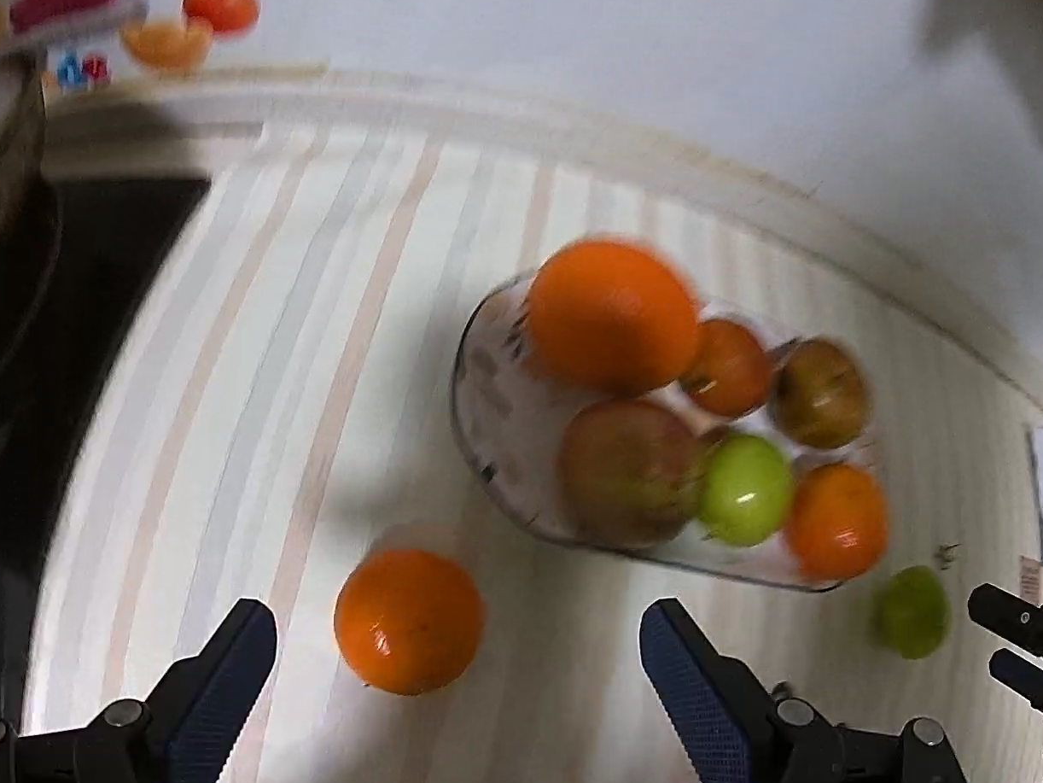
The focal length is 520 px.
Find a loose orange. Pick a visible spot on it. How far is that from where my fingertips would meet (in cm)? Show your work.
Where the fingertips would meet: at (452, 593), depth ≈ 13.1 cm
Loose orange: at (410, 618), depth ≈ 19.4 cm
Forward = object depth − fingertip depth = 19.4 − 13.1 = 6.3 cm
Right of the fingertips ≈ -1.6 cm
Down from the fingertips ≈ 2.7 cm
Distance = √(forward² + right² + down²) = √(6.3² + (-1.6)² + 2.7²) = 7.0 cm
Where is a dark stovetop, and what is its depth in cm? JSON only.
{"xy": [109, 255], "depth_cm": 28.7}
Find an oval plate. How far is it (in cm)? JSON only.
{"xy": [476, 410], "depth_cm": 25.1}
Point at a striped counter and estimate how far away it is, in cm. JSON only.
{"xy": [247, 391], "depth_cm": 26.9}
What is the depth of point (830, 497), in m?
0.218
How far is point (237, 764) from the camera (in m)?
0.212
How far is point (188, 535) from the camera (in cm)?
24.4
